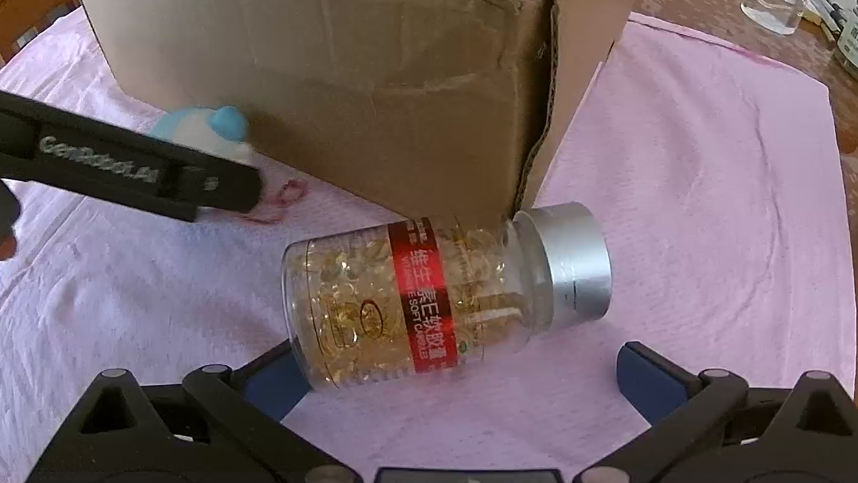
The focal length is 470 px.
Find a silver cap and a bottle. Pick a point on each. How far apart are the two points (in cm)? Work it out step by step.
Silver cap: pixel (569, 233), depth ≈ 12.5 cm
Bottle: pixel (402, 298), depth ≈ 11.7 cm
Difference in the image plane ≈ 4.7 cm
Depth difference = 12.5 - 11.7 = 0.8 cm
Total distance = √(difference in the image plane² + depth difference²) = √(4.7² + 0.8²) = 4.8 cm
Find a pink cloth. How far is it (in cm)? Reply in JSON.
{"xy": [701, 154], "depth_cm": 20.9}
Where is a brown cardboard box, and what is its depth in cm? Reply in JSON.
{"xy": [423, 94], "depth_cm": 12.2}
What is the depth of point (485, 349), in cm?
12.1
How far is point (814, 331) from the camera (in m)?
0.152
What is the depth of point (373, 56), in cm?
11.7
